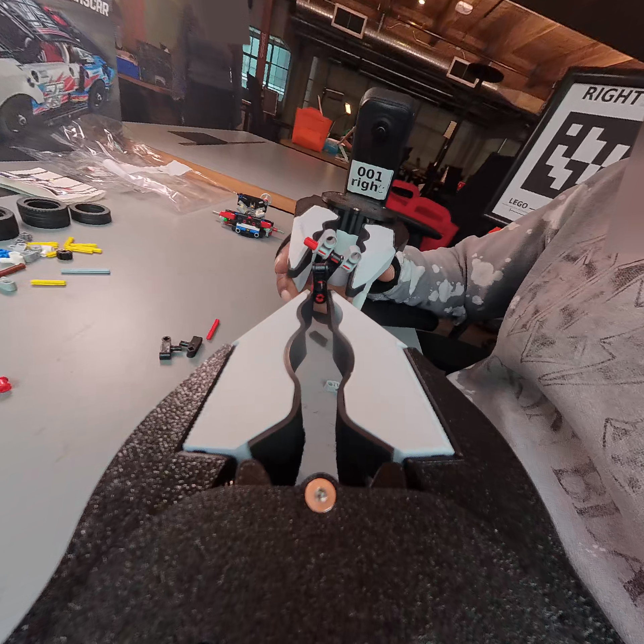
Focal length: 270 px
Input: What's the depth of point column 13, row 38 in this frame?
Output: About 37.8 centimetres
Input: Point column 13, row 38 is how far from point column 153, row 13?
Output: About 398.9 centimetres
Input: Point column 277, row 373 is how far from the camera?
Output: About 8.5 centimetres
Input: Of point column 483, row 173 and point column 378, row 485, which is a longer way from the camera?
Output: Point column 483, row 173
Input: Depth estimate for point column 129, row 242, please.
Output: About 35.4 centimetres
Input: Guess how far point column 433, row 219 is from the lens.
Output: About 100.7 centimetres
